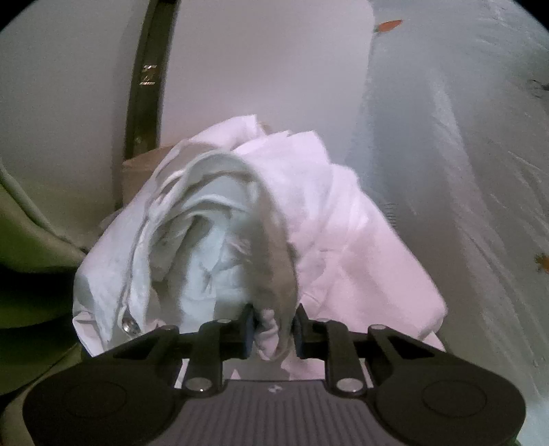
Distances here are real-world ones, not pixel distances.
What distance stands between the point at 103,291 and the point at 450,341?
544mm

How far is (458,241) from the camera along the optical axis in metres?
0.333

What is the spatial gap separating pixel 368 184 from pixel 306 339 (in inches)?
16.54

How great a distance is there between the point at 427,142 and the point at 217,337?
41.4 cm

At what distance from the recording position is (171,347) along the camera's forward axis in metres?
0.079

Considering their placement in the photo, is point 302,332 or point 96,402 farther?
point 302,332

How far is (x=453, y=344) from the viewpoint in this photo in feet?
1.228

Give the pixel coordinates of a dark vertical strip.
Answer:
(148,79)

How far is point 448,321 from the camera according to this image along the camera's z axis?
37.5 centimetres

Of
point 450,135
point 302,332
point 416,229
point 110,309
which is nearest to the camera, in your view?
point 302,332

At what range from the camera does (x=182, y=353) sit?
0.085 metres

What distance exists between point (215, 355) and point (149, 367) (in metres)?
0.021

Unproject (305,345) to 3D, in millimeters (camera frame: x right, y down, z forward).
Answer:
(13, 40, 93)

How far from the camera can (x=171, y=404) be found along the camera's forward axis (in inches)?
1.86

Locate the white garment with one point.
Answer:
[343, 213]

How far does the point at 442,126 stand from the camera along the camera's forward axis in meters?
0.298

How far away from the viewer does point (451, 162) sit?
30.9 cm

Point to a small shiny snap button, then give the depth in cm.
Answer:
[129, 324], 14.3 cm

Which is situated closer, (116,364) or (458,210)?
(116,364)

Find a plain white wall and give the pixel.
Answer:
(257, 69)

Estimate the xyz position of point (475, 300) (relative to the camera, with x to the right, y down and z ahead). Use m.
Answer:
(0.346, 0.097, 0.322)
